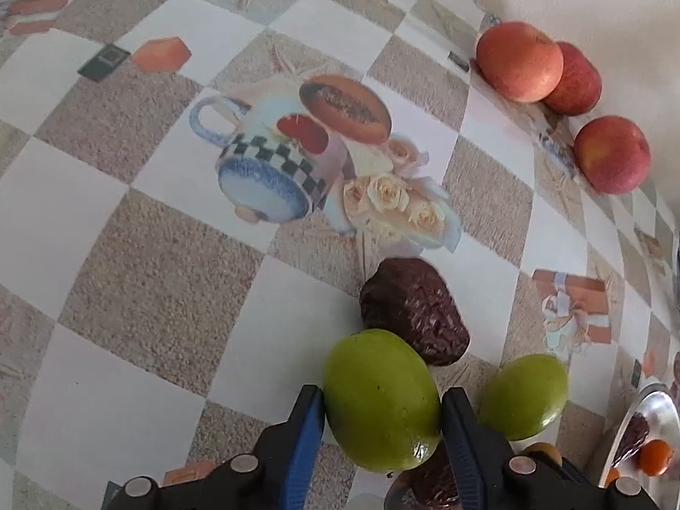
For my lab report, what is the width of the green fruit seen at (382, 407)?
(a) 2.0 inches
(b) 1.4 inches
b
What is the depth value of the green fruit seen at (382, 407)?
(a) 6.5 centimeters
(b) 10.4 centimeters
b
